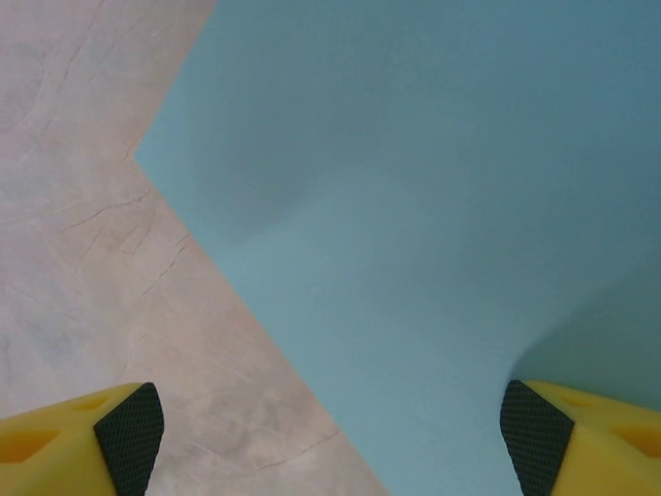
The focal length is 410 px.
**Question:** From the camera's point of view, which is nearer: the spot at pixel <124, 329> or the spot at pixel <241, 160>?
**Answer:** the spot at pixel <241, 160>

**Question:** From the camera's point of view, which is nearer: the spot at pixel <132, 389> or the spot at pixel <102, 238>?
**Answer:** the spot at pixel <132, 389>

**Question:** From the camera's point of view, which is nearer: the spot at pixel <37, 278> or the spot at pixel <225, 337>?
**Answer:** the spot at pixel <225, 337>

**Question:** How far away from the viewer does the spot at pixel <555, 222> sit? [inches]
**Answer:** about 3.1in

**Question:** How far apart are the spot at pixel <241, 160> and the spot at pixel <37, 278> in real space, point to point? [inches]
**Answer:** about 5.4in

